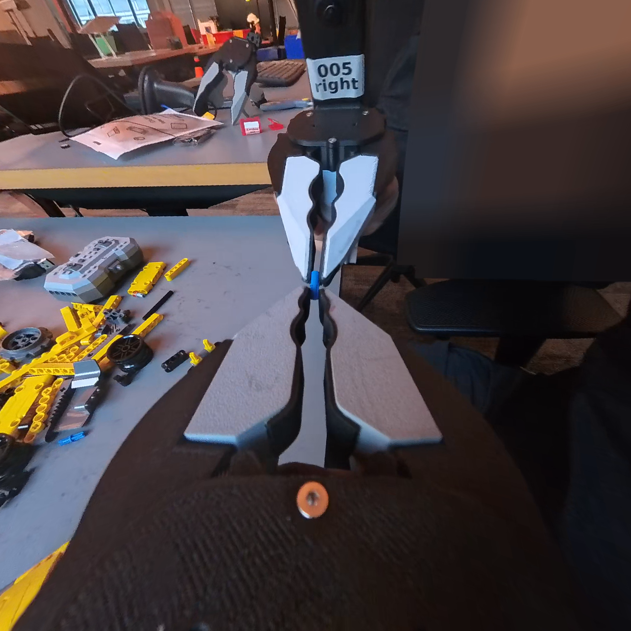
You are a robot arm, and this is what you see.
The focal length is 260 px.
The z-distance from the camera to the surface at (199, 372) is 0.3 feet.
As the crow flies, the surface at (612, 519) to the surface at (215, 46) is 17.6 feet.
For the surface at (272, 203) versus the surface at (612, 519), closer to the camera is the surface at (612, 519).
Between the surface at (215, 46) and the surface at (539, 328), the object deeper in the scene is the surface at (215, 46).
